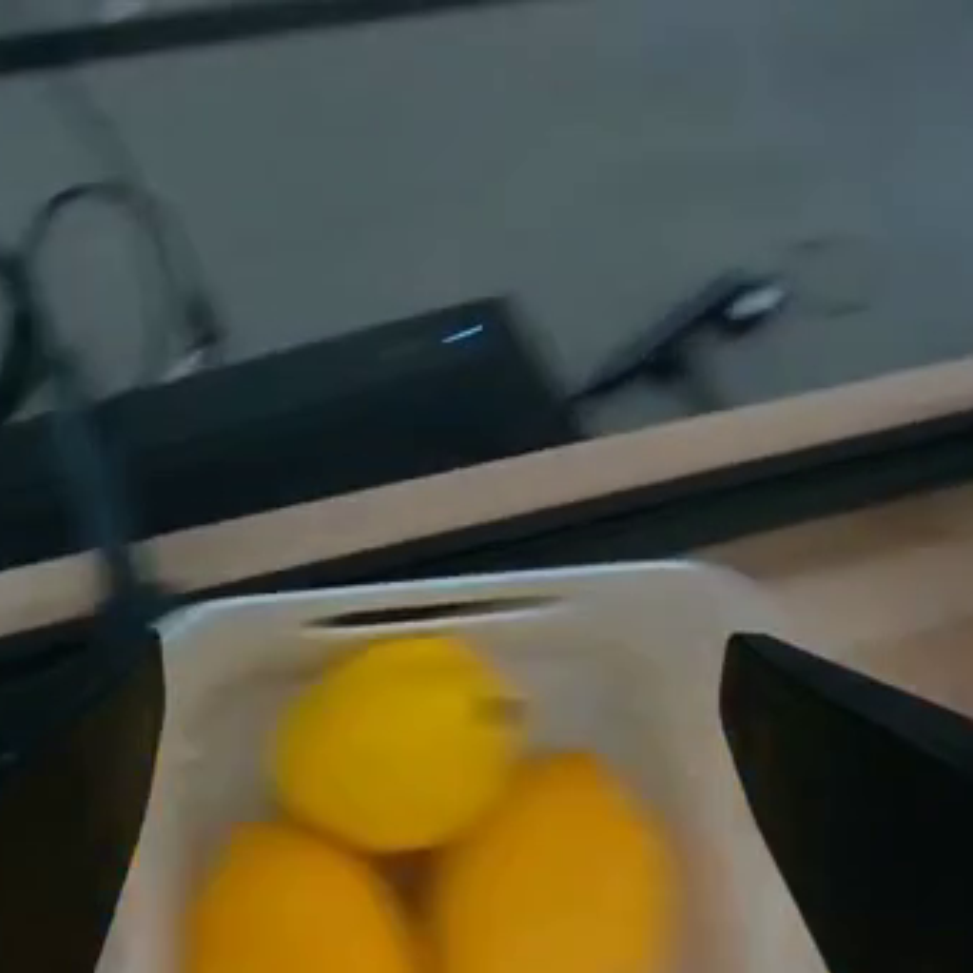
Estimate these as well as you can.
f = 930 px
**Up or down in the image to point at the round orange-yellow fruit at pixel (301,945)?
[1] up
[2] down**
[2] down

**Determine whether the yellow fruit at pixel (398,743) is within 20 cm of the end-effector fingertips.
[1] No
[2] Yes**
[2] Yes

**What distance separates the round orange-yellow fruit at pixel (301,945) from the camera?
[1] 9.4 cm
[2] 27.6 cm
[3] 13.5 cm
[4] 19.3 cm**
[4] 19.3 cm

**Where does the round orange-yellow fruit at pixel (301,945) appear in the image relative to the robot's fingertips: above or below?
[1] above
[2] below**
[2] below

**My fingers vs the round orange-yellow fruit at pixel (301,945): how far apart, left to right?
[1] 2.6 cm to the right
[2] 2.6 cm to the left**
[2] 2.6 cm to the left

